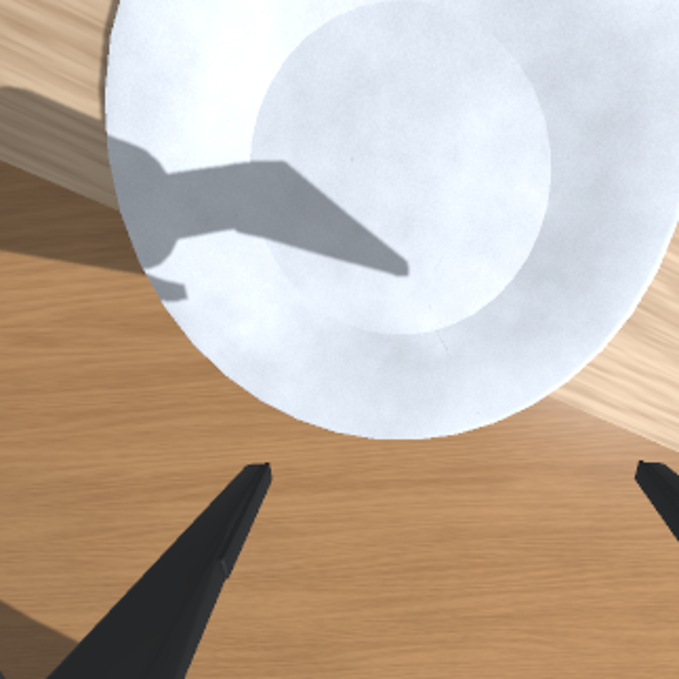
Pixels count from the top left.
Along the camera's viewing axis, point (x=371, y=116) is 20 cm out.
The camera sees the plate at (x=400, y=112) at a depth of 19 cm.
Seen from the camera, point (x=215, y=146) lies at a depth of 20 cm.
